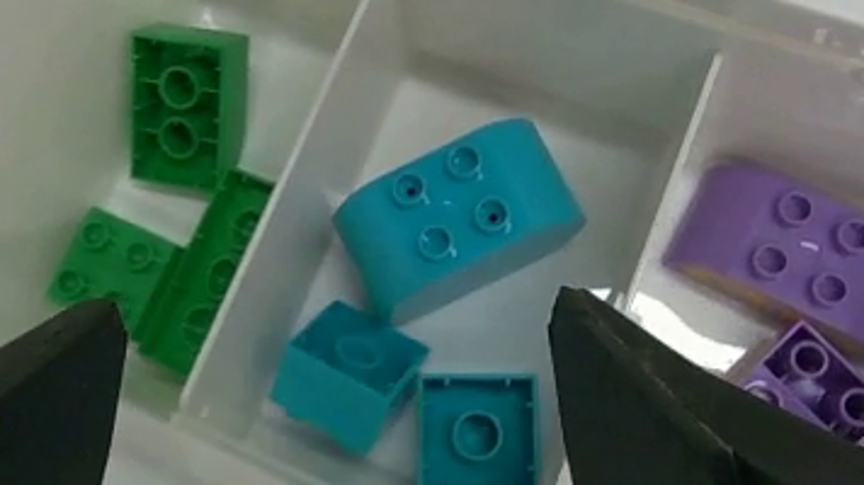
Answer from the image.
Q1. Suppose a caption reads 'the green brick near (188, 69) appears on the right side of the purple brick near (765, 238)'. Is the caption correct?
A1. No.

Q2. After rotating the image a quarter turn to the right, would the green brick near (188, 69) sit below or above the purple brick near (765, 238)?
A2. Above.

